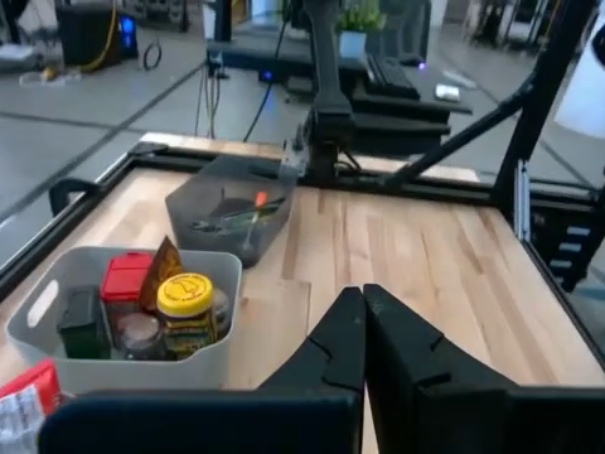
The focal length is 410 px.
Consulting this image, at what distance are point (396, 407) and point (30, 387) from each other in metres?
0.32

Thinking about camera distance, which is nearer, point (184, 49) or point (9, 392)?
point (9, 392)

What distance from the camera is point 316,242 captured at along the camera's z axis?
648 millimetres

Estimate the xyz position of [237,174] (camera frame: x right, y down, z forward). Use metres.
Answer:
(-0.112, -0.091, 0.716)

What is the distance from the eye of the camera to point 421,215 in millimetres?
750

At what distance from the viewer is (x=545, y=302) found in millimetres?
571

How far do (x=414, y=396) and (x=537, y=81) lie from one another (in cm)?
76.3

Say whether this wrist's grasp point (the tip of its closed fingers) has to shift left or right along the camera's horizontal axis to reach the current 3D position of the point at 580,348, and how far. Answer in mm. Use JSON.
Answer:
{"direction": "right", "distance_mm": 338}

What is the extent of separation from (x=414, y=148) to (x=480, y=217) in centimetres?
51.5

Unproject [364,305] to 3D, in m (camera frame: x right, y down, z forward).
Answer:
(0.014, 0.018, 0.091)

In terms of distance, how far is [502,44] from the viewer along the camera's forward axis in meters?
5.57

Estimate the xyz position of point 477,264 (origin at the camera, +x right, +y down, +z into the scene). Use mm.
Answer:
(278, 59, 636)

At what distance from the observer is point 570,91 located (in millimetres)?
3926

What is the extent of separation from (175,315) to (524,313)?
0.46 m

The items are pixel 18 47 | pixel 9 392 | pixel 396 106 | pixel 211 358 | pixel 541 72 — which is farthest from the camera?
pixel 18 47

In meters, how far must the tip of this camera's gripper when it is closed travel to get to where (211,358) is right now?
0.30

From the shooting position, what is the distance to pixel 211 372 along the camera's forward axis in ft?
1.27

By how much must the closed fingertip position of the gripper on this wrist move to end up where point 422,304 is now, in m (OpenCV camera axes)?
(0.148, 0.085, 0.437)

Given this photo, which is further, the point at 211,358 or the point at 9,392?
the point at 211,358

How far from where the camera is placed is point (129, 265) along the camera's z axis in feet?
1.43

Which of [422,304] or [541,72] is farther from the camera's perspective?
[541,72]

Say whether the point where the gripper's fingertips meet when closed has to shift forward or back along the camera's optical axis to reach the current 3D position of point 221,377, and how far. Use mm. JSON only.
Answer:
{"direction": "forward", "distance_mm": 298}

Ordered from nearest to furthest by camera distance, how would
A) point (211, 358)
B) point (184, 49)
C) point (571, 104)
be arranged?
point (211, 358) < point (571, 104) < point (184, 49)

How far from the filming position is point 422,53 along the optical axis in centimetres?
172.4

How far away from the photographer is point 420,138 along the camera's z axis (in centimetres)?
121.2

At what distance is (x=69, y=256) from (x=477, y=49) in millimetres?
6407

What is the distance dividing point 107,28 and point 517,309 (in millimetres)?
5127
